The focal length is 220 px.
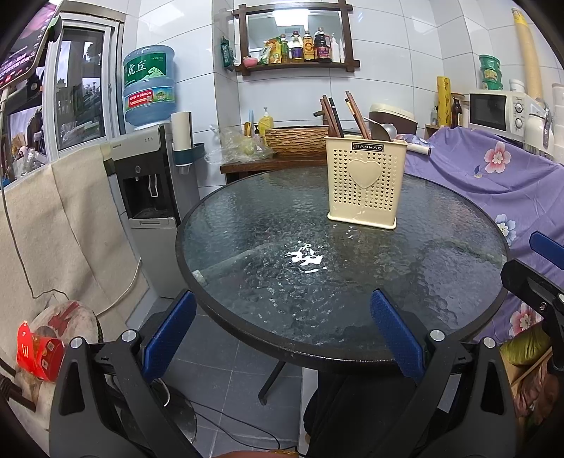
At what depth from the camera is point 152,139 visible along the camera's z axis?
2.317 feet

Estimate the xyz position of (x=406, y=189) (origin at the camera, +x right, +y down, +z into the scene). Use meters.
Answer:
(0.365, -0.111, 0.555)

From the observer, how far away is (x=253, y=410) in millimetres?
604

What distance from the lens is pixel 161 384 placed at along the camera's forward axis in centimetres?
64.3

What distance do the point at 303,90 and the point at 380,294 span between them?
54.88 inches

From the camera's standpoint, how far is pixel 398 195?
0.327 meters

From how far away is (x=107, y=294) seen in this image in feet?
2.408

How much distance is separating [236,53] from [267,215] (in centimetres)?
127.4

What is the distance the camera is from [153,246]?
3.144 ft

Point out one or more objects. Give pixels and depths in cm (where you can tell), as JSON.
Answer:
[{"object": "cream utensil holder", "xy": [365, 183], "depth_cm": 34.3}, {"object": "round glass table", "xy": [247, 246]}, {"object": "metal spoon", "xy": [382, 132], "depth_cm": 33.6}, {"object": "purple flowered cloth", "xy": [494, 175]}]

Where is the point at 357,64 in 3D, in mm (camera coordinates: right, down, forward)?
(469, -1009, 1003)

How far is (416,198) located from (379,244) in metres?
0.278

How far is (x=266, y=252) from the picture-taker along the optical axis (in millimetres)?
329

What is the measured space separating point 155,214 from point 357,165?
916 millimetres

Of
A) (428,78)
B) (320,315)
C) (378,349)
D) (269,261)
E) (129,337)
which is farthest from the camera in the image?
(428,78)

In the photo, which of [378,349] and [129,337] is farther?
[378,349]

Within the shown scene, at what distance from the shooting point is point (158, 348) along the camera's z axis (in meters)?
0.065

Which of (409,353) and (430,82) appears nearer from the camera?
(409,353)
